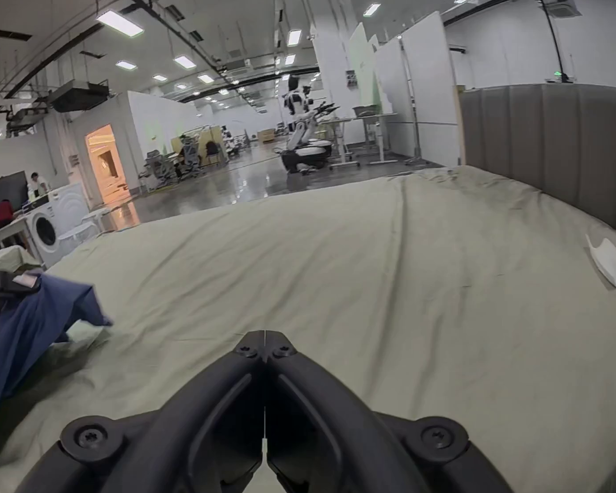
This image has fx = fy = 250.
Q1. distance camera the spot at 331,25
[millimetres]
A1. 4442 millimetres

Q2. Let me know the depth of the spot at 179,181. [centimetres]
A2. 585.0 centimetres

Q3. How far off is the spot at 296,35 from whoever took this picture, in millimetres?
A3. 5360 millimetres

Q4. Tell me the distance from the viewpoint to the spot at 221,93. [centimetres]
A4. 649.9 centimetres

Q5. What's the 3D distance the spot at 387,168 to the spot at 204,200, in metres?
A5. 2.744 metres

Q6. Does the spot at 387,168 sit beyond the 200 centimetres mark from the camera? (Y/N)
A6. Y

